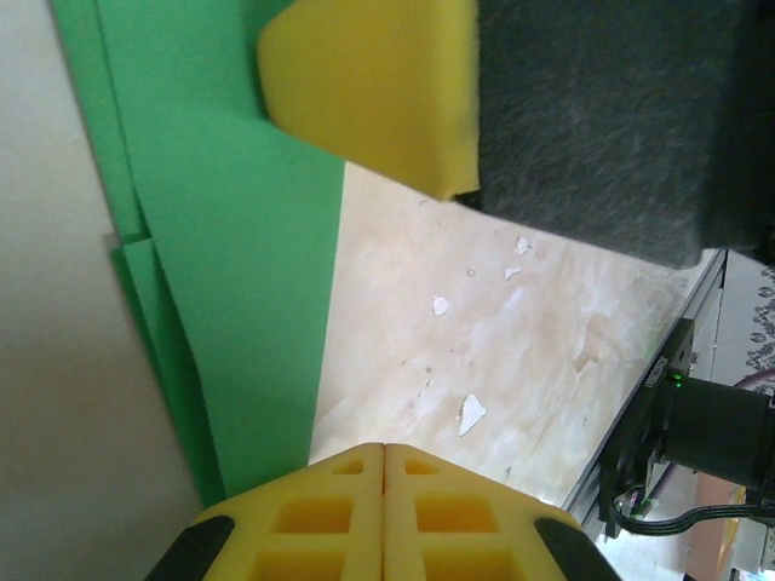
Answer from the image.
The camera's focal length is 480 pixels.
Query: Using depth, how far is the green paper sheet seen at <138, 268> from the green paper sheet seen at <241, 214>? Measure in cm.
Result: 1.9
